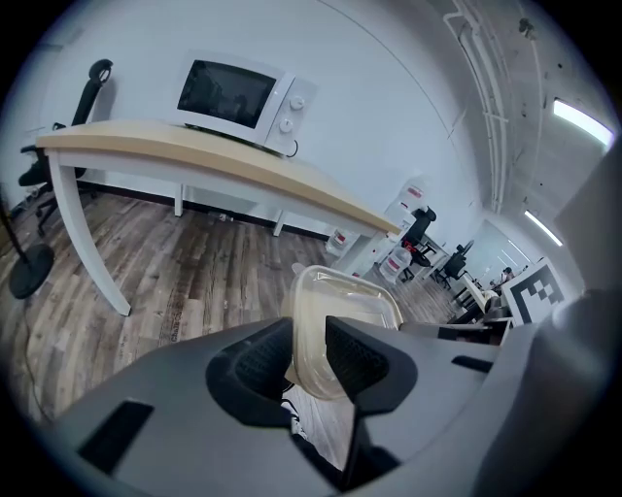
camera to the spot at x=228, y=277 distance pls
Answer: around 89.9 centimeters
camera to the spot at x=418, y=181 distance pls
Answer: around 160.8 centimeters
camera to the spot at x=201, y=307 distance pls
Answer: around 66.5 centimeters
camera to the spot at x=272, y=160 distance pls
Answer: around 31.7 centimeters
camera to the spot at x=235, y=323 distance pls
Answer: around 69.6 centimeters
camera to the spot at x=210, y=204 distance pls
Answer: around 122.1 centimeters
